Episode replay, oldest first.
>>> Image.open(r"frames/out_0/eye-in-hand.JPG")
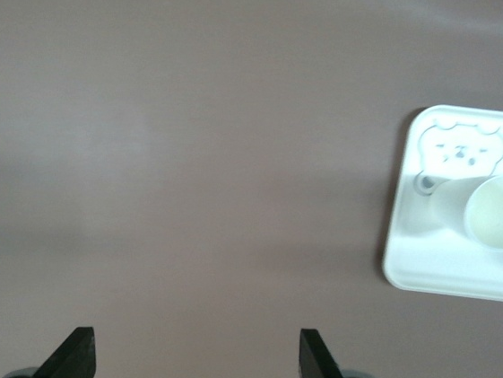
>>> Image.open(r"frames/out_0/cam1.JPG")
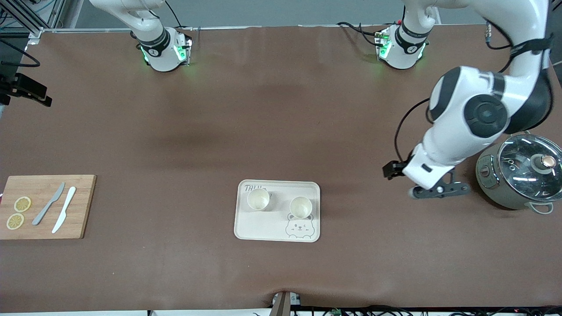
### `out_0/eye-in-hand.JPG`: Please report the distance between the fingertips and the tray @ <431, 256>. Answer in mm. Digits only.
378

